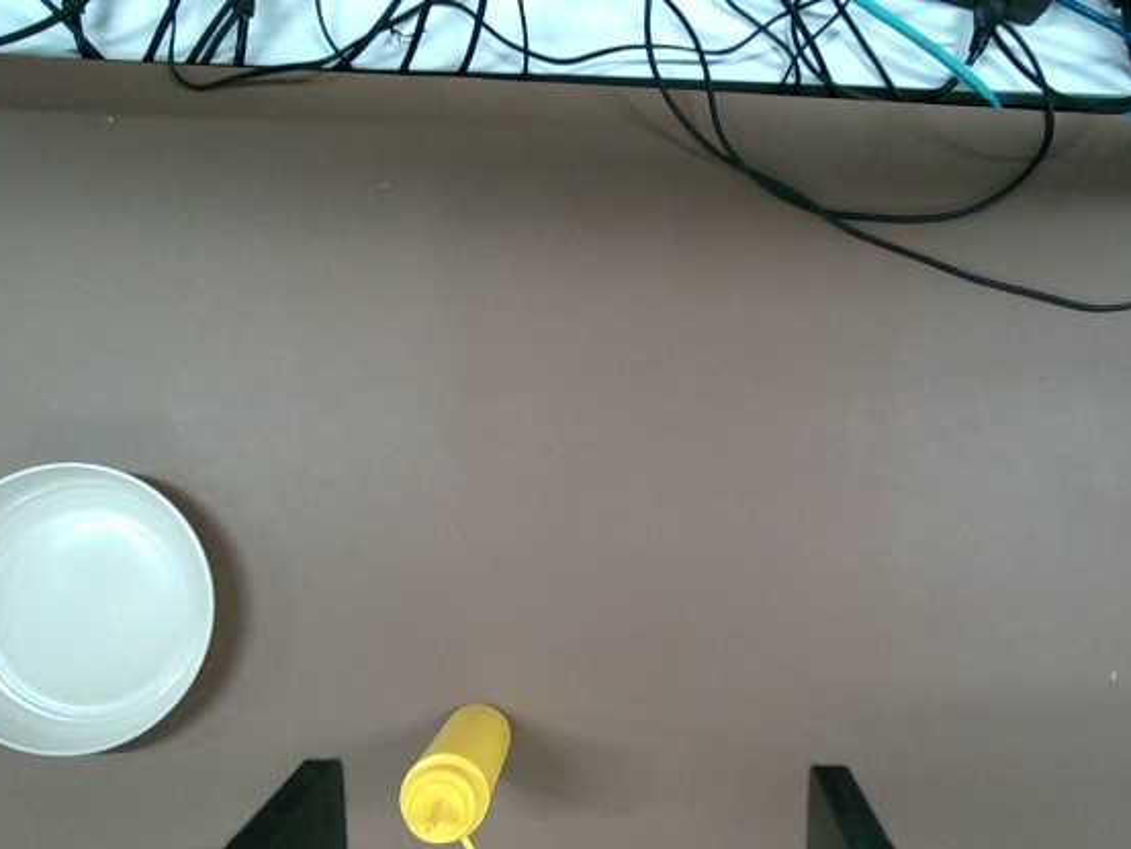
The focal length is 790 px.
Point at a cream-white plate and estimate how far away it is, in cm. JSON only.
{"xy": [95, 602], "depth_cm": 55.5}
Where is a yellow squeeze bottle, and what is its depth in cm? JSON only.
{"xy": [450, 786], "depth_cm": 41.7}
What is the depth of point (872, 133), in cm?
58.8
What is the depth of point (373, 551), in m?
0.57
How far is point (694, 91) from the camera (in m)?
0.59
